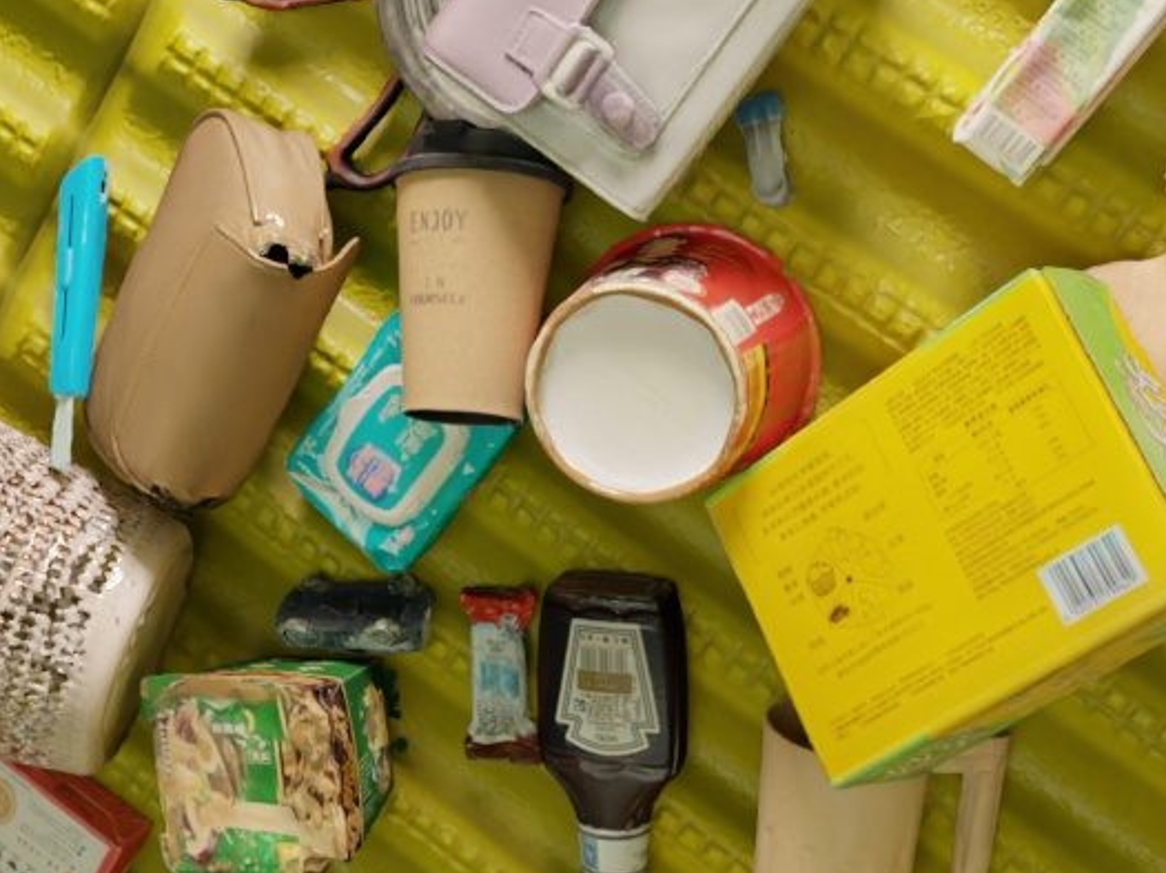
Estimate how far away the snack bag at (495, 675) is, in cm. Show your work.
Edge pixels: (498, 585), (501, 759)
True size: about 9.5 cm
Apparent size = sqrt((501 - 498)^2 + (759 - 585)^2) = 174 px
Focal length: about 2030 px
Depth = focal length * true size / apparent size = 2030 * 9.5 / 174 = 110.8 cm
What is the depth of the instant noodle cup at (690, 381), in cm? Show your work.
Edge pixels: (526, 364), (821, 363)
True size: about 14.5 cm
Apparent size = sqrt((821 - 526)^2 + (364 - 363)^2) = 295 px
Depth = focal length * true size / apparent size = 2030 * 14.5 / 295 = 99.8 cm
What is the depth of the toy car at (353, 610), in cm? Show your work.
Edge pixels: (275, 614), (431, 616)
True size: about 8.6 cm
Apparent size = sqrt((431 - 275)^2 + (616 - 614)^2) = 156 px
Depth = focal length * true size / apparent size = 2030 * 8.6 / 156 = 111.9 cm
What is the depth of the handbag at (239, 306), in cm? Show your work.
Edge pixels: (299, 131), (141, 492)
True size: about 20.7 cm
Apparent size = sqrt((299 - 141)^2 + (492 - 131)^2) = 394 px
Depth = focal length * true size / apparent size = 2030 * 20.7 / 394 = 106.7 cm
